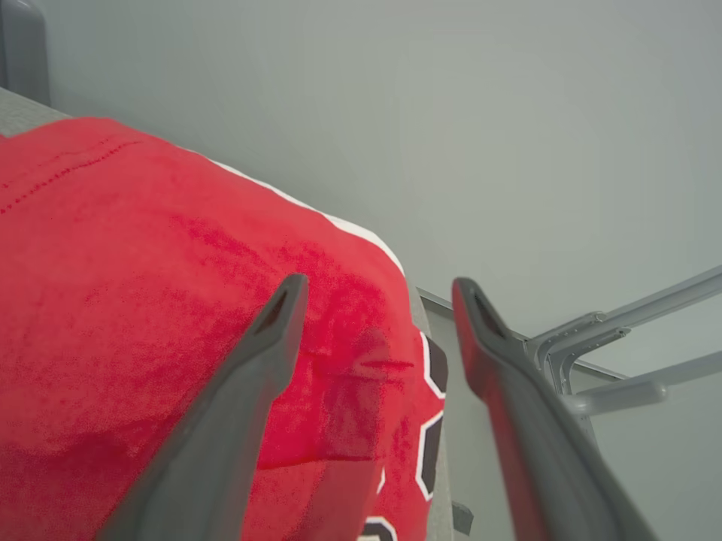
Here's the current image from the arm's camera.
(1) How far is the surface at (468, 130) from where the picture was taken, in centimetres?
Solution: 46.5 centimetres.
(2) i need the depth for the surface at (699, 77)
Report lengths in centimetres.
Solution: 37.7 centimetres.
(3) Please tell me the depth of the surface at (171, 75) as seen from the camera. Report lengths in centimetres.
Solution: 43.1 centimetres.
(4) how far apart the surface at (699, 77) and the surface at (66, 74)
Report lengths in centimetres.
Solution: 73.4 centimetres.
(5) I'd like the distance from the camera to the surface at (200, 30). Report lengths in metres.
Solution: 0.387 metres.
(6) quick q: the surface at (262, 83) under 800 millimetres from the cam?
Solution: Yes.
